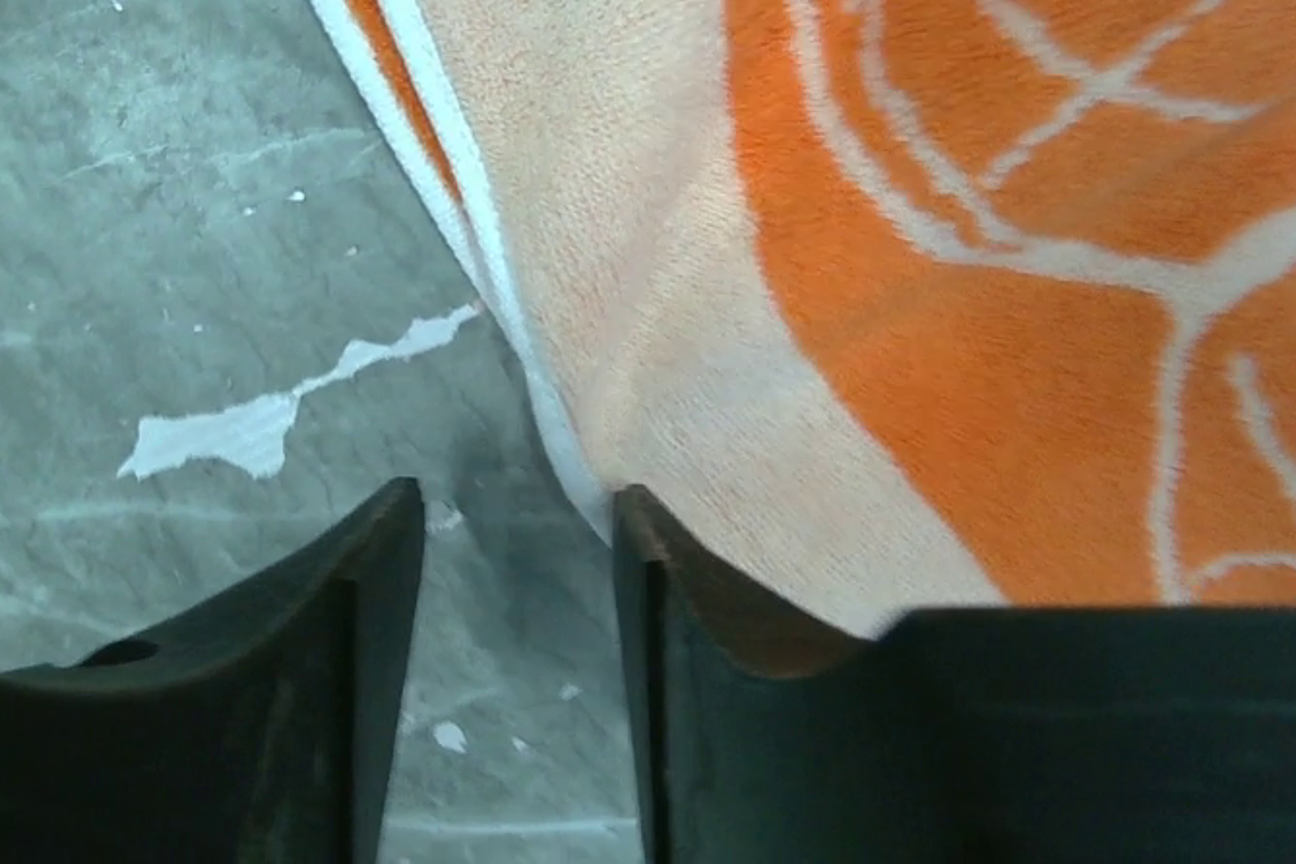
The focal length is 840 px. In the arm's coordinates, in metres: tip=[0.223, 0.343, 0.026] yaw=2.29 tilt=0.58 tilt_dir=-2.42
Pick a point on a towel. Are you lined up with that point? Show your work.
Towel: pixel (892, 196)
Going straight down, the gripper lands at: (521, 466)
Offset right in the picture ≈ 0.062 m
Offset up in the picture ≈ 0.052 m
Picture right, in the arm's axes = (cos(yaw), sin(yaw)) = (cos(2.29), sin(2.29)) = (-0.659, 0.752)
Picture up, in the arm's axes = (-sin(yaw), cos(yaw)) = (-0.752, -0.659)
Move = offset right * picture right + offset up * picture up = 0.062 * (-0.659, 0.752) + 0.052 * (-0.752, -0.659) = (-0.080, 0.012) m
Target = tip + move = (0.223, 0.343) + (-0.080, 0.012) = (0.143, 0.355) m
Distance to move = sqrt((-0.080)^2 + 0.012^2) = 0.081 m
Lined up (within 0.02 m)? 0.081 >= 0.02, so no
